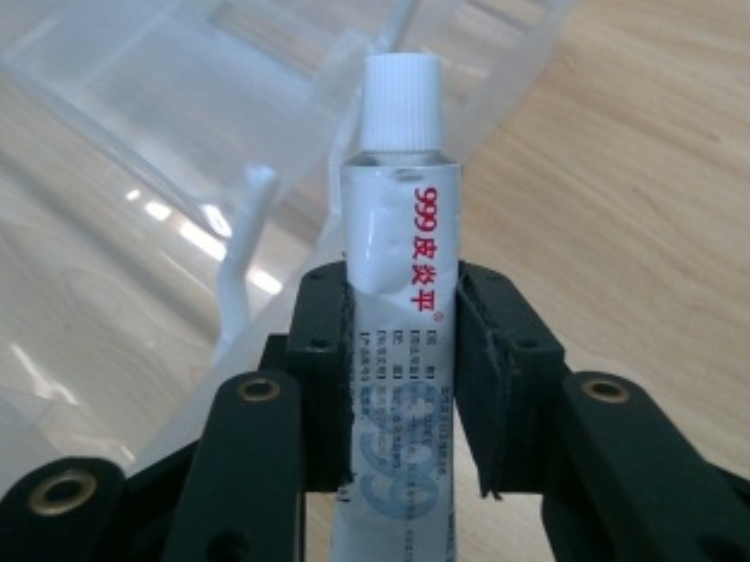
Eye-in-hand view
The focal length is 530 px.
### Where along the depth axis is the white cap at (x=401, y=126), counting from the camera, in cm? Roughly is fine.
9cm.

